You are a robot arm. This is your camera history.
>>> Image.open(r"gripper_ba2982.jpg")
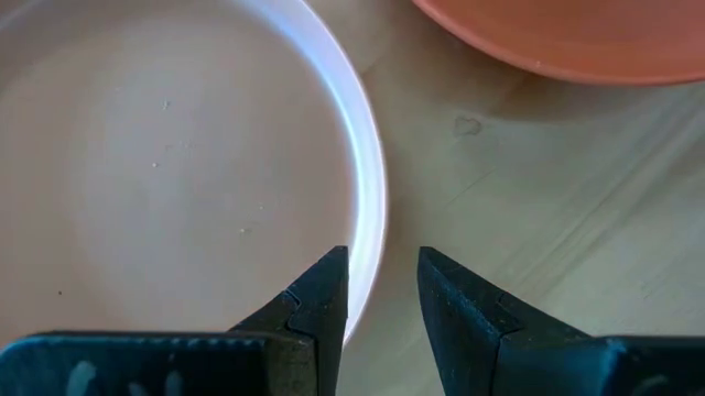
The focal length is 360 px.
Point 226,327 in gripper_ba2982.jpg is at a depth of 141 mm.
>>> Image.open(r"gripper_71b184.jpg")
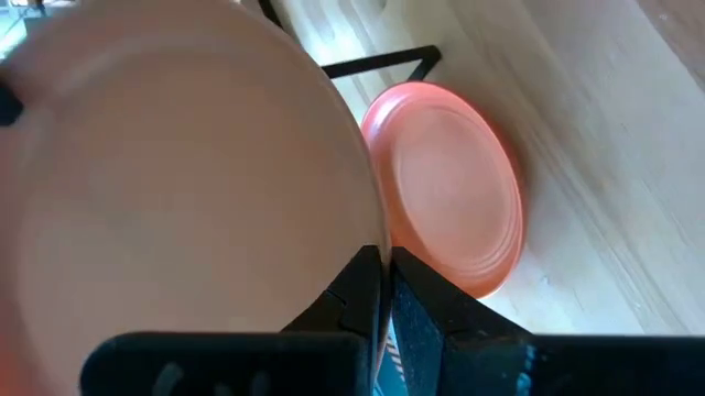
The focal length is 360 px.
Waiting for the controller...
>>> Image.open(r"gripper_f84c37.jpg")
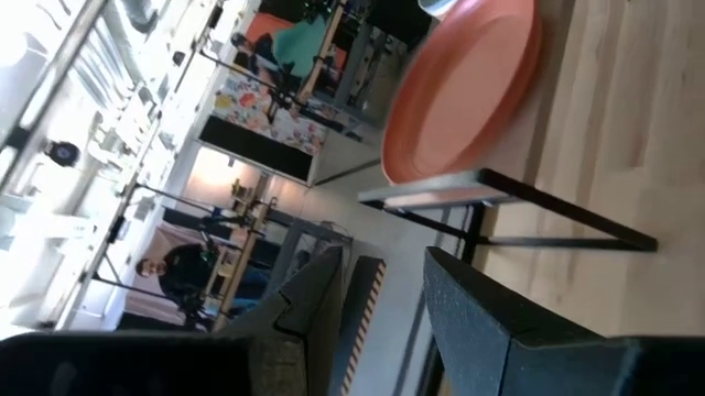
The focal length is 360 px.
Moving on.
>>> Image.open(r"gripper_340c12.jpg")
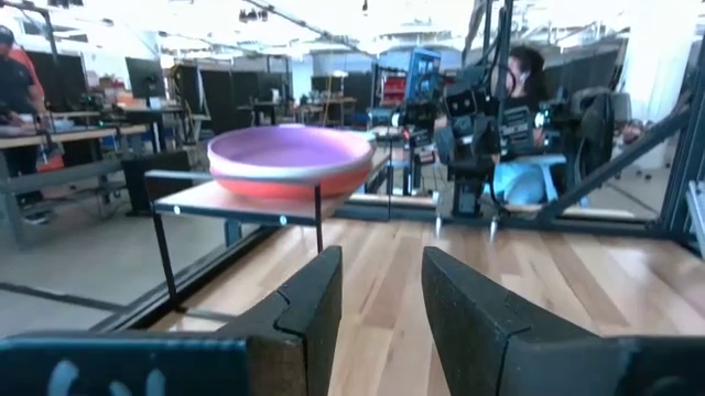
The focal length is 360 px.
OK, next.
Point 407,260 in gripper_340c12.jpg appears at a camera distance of 585 mm.
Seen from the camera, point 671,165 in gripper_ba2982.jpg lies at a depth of 136 mm.
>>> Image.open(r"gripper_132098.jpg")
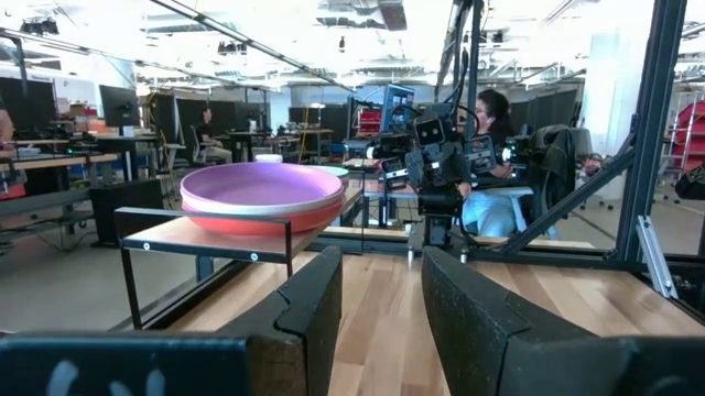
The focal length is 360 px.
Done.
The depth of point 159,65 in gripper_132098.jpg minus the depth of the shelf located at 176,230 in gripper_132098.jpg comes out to 4217 mm.
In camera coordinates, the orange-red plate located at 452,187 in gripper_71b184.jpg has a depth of 319 mm.
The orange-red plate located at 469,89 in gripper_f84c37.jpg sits 339 mm from the camera.
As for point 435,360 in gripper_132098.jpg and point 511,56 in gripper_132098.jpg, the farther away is point 511,56 in gripper_132098.jpg.
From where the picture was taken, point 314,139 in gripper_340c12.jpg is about 490 mm away.
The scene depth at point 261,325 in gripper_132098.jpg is 61 mm.
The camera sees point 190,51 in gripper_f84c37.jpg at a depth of 4301 mm.
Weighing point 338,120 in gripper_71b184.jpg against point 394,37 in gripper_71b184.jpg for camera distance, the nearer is point 338,120 in gripper_71b184.jpg.
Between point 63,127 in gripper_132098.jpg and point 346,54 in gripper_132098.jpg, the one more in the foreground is point 63,127 in gripper_132098.jpg.
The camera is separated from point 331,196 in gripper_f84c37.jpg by 4355 mm.
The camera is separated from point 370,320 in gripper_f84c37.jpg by 2399 mm.
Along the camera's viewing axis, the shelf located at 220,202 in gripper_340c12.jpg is 394 mm out.
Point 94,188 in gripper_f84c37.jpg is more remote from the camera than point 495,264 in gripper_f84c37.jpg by 3461 mm.
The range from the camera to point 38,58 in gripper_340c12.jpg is 3322 mm.
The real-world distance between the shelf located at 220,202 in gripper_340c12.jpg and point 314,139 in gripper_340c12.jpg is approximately 160 mm.
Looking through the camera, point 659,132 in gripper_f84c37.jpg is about 311 mm away.
